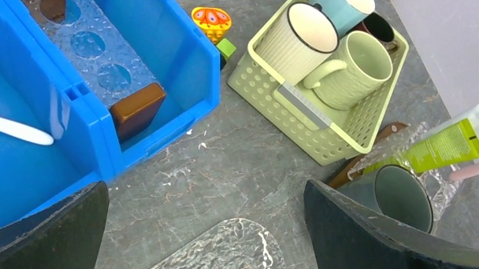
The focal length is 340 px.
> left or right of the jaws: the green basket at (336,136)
Right
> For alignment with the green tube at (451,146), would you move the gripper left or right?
Right
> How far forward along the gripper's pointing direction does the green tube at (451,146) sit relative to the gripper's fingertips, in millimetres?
165 mm
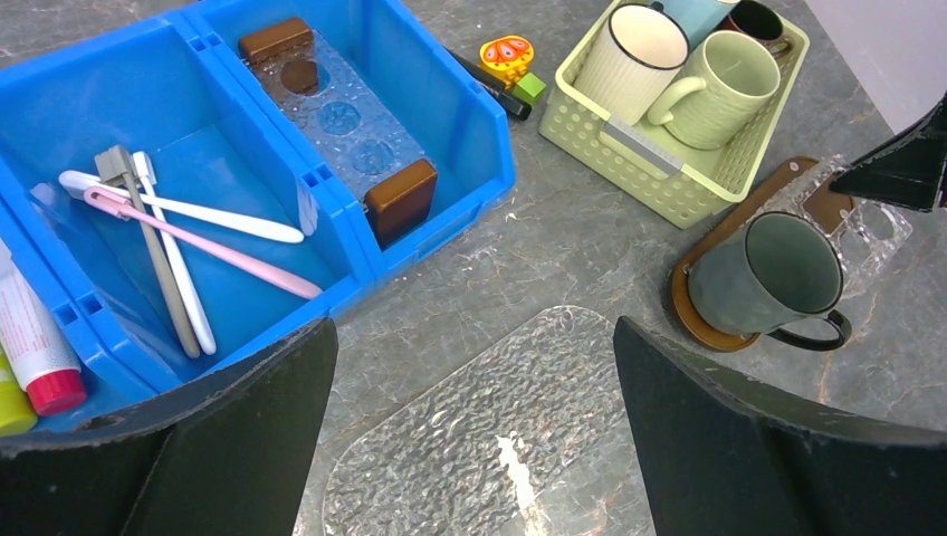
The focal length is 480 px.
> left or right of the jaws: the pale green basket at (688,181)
Right
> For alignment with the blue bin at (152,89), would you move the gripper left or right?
Left
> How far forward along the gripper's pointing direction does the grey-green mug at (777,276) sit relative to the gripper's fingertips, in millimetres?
191 mm
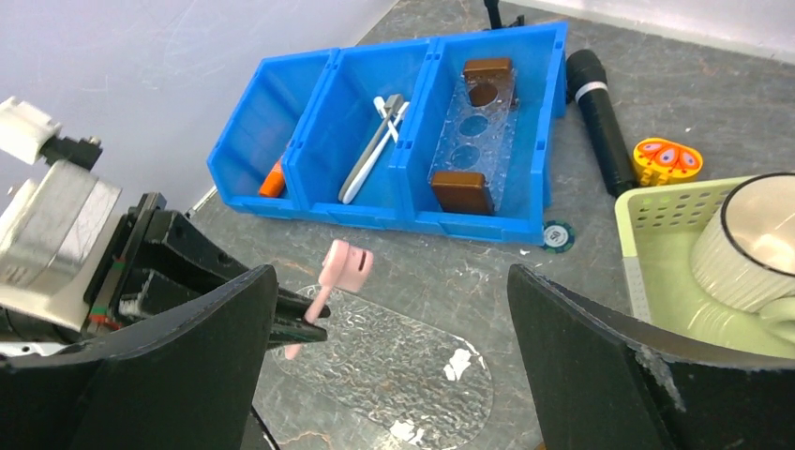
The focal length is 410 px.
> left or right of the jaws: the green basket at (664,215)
Right
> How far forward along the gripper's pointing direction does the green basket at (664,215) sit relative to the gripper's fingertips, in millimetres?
168 mm
